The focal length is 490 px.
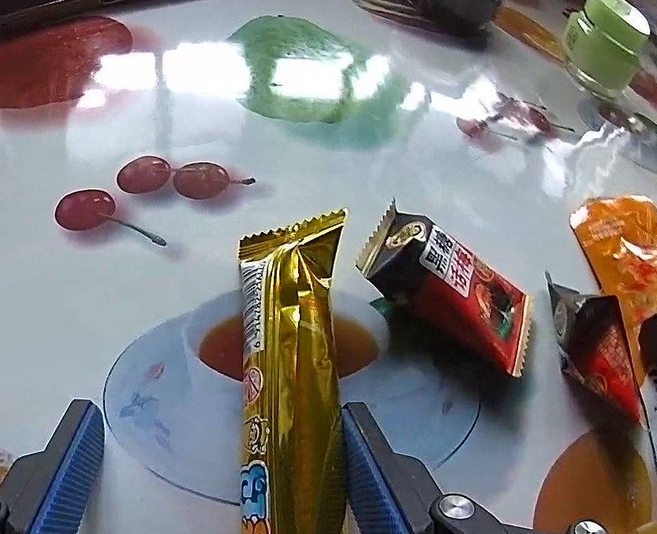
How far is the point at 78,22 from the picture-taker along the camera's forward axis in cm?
20.7

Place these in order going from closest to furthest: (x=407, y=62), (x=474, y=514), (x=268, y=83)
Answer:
1. (x=474, y=514)
2. (x=268, y=83)
3. (x=407, y=62)

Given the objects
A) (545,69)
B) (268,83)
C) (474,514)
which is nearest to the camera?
(474,514)

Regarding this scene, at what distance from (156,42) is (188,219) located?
0.368ft

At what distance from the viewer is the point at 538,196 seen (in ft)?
0.670

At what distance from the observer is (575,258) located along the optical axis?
0.622ft

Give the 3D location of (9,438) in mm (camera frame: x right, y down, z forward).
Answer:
(-83, 46, 103)

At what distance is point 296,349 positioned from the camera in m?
0.110

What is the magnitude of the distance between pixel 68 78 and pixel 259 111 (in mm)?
88

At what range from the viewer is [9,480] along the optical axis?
0.072m

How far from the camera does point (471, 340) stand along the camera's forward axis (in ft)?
0.464

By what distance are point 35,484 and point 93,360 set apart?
0.053 meters

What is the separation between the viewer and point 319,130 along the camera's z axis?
0.628 feet

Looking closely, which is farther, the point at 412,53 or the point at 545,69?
the point at 545,69

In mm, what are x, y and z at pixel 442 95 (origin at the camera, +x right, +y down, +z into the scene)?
(60, -84, 228)

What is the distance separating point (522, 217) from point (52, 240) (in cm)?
18.0

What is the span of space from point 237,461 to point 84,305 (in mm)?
64

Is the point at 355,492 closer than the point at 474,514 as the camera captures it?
No

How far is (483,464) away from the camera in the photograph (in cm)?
13.3

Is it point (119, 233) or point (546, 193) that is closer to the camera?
point (119, 233)

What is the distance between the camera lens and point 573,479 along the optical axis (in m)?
0.136

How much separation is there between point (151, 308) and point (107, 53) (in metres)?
0.138

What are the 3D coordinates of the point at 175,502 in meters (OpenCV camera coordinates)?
(-0.036, 0.060, 0.108)
